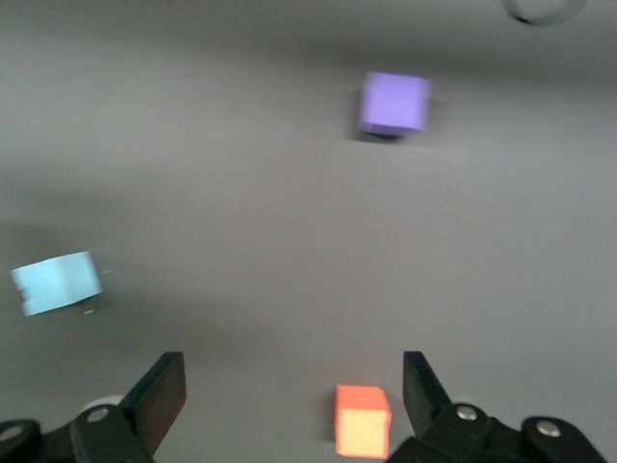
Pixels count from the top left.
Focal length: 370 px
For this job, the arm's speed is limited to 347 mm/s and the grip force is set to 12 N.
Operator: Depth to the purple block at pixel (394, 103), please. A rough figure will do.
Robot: Around 43cm.
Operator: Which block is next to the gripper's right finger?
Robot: The orange block
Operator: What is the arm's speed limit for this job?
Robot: The arm's speed limit is 347 mm/s.
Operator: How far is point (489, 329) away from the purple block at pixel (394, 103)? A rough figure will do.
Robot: Around 33cm, point to point.
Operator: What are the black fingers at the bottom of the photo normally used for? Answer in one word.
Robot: Gripping
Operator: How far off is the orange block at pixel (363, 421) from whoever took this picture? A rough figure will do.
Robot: Somewhere near 48cm.
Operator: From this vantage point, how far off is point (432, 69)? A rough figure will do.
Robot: It's about 49cm away.
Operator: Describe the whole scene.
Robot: Three small blocks, one purple, one light blue and one orange, are spread out on a plain grey surface. Two black gripper fingers reach in from the bottom corners, and part of a dark ring-shaped thing shows at the top right. The picture is slightly blurry.
